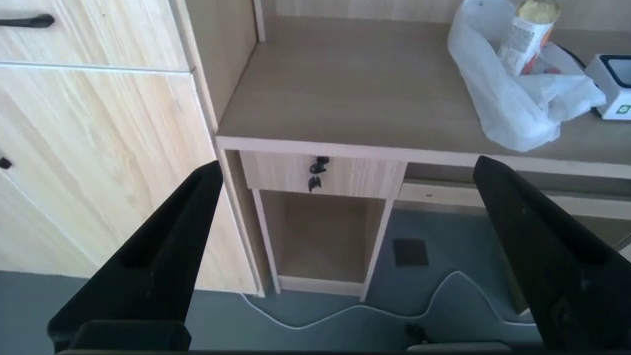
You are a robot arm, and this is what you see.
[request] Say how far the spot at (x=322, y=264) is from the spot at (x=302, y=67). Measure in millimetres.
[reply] ~605 millimetres.
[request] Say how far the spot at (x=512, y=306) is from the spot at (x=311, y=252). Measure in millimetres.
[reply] ~671 millimetres.
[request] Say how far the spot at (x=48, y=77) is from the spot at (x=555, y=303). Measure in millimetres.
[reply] ~614 millimetres.
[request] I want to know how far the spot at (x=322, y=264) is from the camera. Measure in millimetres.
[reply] ~1017 millimetres.
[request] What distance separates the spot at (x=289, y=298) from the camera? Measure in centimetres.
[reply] ~105.3 centimetres.
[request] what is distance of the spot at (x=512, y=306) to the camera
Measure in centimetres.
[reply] ~104.2 centimetres.
